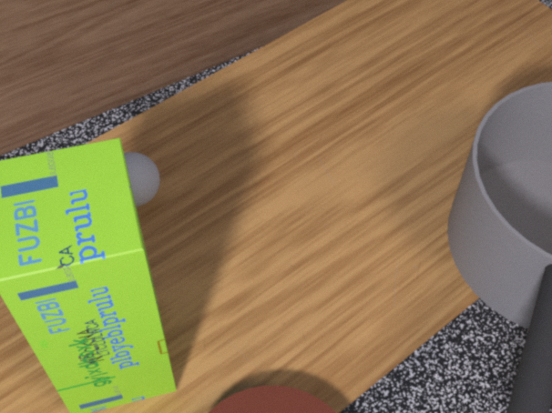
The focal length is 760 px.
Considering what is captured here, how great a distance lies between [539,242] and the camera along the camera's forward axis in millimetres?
597

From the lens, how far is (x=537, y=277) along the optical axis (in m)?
0.505

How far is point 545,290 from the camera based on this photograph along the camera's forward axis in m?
0.469

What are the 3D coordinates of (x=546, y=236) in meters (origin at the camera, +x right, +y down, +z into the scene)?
(0.215, 0.024, 0.600)

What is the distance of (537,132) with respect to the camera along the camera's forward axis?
61.3 centimetres

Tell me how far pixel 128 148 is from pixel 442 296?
0.286 m

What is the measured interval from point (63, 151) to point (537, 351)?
28.7 centimetres

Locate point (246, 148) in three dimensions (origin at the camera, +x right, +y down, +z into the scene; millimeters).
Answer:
(-25, -50, 648)

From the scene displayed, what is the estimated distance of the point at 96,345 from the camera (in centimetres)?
43.6

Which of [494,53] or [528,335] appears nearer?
[528,335]

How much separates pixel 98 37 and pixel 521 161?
0.564m

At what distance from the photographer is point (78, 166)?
0.394 meters

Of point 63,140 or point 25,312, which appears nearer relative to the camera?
point 25,312

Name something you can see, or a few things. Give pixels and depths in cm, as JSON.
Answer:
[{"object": "box", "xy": [79, 274], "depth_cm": 37.0}]

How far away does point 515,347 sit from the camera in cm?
55.1

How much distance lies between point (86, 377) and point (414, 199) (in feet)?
0.981

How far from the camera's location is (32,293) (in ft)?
1.221

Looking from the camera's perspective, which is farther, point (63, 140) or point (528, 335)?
point (63, 140)
